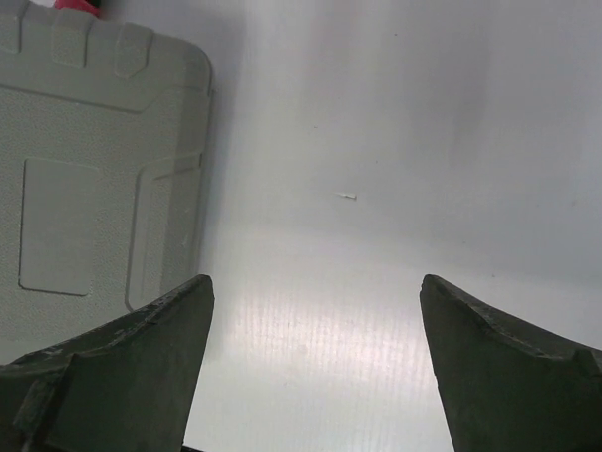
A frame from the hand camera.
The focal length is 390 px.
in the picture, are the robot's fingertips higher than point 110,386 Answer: Yep.
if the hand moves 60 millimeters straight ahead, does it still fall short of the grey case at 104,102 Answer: Yep
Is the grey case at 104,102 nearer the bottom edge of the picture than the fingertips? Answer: Nope.
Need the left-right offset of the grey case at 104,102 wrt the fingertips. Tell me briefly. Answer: About 114 millimeters to the left, I think.
